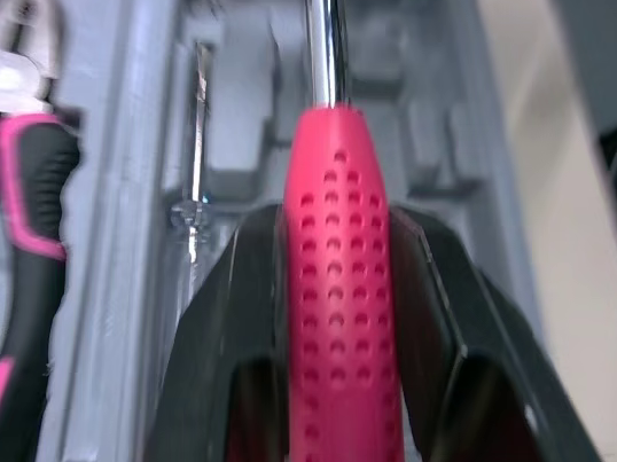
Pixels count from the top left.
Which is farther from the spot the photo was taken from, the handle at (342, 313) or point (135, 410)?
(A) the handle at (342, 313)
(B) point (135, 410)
B
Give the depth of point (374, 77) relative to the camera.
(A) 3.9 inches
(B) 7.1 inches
B
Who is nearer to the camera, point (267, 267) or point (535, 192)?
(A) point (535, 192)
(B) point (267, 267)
B
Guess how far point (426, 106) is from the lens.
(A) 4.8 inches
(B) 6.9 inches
B
